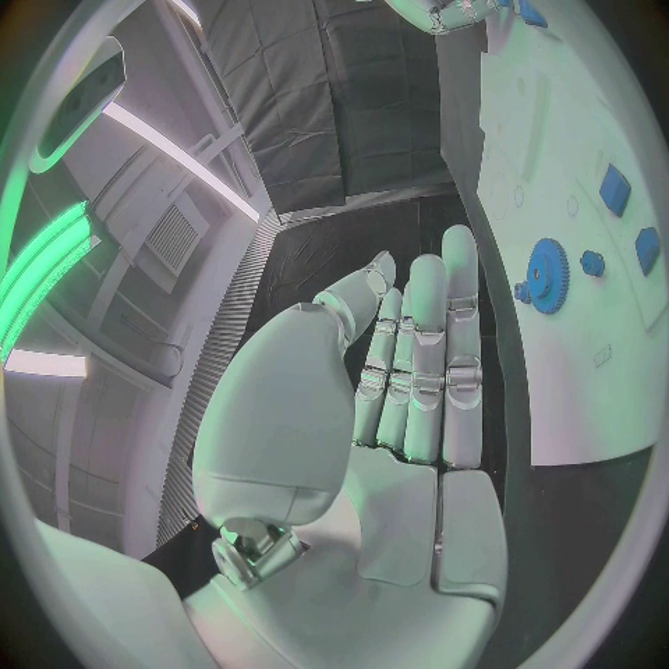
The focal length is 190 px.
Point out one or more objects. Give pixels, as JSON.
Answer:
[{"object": "gear", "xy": [547, 273]}]

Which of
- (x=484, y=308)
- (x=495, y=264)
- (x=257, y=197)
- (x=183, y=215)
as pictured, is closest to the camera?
(x=495, y=264)

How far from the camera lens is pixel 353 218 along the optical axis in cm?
113.5

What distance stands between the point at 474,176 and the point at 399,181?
3.160 ft

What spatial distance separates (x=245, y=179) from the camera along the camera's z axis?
7.148 feet

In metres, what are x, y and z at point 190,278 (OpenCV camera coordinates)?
(-1.449, -0.456, 1.491)

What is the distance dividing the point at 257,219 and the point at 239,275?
0.590 m

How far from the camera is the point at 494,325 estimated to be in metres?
0.624

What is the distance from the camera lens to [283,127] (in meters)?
0.824

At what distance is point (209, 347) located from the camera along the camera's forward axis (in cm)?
113.1

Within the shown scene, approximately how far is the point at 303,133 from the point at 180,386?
5.140ft

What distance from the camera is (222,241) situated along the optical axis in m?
1.717

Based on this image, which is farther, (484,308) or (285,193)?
(285,193)

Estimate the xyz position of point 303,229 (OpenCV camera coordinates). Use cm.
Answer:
(-25.7, -62.5, 128.7)

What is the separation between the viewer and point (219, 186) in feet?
3.925

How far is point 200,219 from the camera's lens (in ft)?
4.984

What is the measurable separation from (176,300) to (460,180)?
208.4 cm

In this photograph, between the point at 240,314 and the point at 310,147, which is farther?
the point at 240,314
